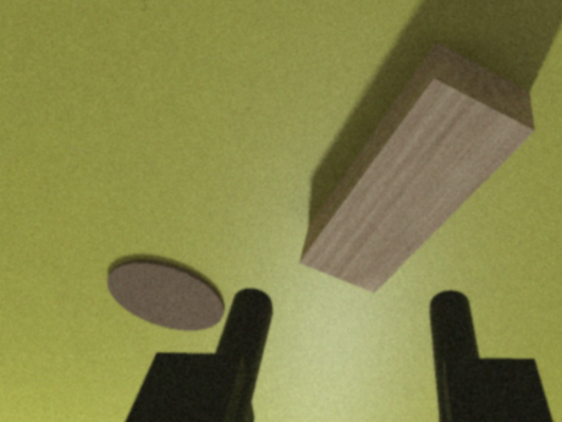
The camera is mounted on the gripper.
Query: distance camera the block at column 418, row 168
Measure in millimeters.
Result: 266 mm
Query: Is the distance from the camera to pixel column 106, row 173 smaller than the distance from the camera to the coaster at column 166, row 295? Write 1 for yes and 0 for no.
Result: 1
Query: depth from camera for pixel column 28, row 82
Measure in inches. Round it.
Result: 13 in
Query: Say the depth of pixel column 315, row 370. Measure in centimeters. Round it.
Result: 51 cm
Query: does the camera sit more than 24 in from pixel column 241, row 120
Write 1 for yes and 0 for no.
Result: 0
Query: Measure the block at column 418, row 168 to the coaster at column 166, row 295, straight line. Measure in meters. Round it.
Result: 0.26 m
